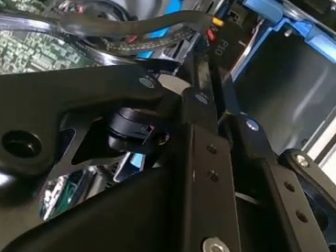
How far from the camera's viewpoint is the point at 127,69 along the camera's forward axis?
0.116 meters

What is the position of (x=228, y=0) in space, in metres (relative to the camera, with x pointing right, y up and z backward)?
(0.026, 0.055, -0.153)

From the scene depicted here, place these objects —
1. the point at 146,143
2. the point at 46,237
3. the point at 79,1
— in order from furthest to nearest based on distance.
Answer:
the point at 79,1 > the point at 146,143 > the point at 46,237

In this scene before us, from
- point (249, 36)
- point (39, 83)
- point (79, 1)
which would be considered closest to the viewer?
point (39, 83)

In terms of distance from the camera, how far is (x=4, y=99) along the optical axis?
0.081m

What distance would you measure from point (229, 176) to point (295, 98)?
0.129 meters

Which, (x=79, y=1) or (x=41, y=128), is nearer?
(x=41, y=128)

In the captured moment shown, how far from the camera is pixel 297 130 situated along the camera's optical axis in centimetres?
18.3

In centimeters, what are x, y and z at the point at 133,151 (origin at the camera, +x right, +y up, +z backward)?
(-1.0, -0.8, -11.1)

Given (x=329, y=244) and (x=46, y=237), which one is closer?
(x=46, y=237)

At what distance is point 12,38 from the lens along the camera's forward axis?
0.298 meters

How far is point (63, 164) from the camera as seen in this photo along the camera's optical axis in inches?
3.77

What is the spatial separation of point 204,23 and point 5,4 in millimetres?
205

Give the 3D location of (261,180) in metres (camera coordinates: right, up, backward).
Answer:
(0.025, -0.014, -0.098)

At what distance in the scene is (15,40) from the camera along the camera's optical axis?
0.299 meters

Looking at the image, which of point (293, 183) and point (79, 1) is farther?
point (79, 1)

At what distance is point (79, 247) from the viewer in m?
0.066

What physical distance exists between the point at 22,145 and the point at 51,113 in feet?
0.033

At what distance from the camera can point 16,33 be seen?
0.296 m

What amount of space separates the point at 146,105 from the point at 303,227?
54 millimetres

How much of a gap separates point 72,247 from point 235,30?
0.115 m

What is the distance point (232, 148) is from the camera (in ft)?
0.392

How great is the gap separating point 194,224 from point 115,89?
0.049 meters
